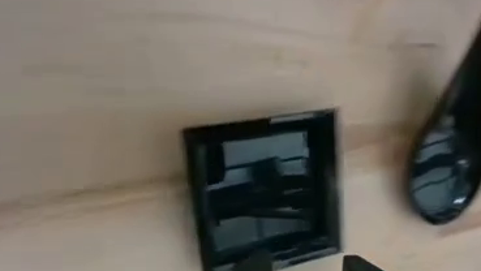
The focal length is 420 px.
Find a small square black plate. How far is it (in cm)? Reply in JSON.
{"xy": [261, 160], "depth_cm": 16.0}
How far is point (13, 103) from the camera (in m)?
0.14
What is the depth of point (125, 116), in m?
0.15
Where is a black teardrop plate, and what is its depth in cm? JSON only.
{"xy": [451, 147], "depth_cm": 19.8}
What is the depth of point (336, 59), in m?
0.18
